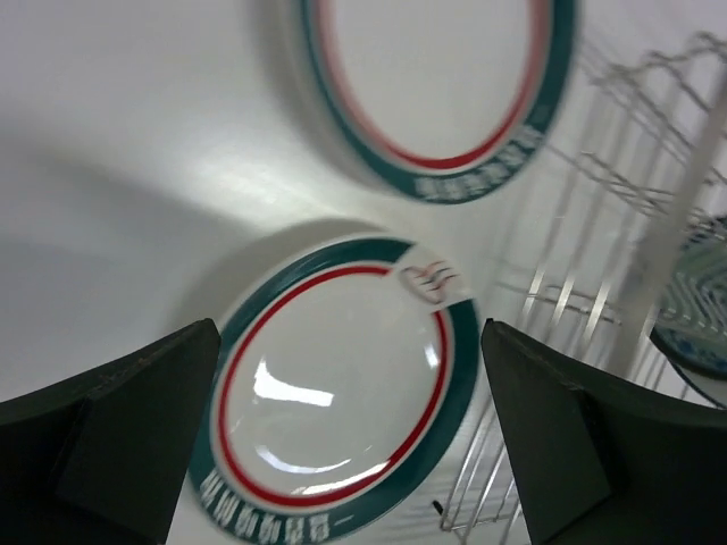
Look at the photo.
quick one: does the plate near (440, 91) move right or left to get to the dish rack near (644, 184)?
a: right
b: left
Answer: a
The plate near (440, 91) doesn't move, so does the dish rack near (644, 184) have to travel farther from the camera or closer to the camera to get to it?
a: farther
b: closer
Answer: b
Toward the dish rack near (644, 184) in the image: is the plate near (440, 91) moved up or down?
a: up
b: down
Answer: b
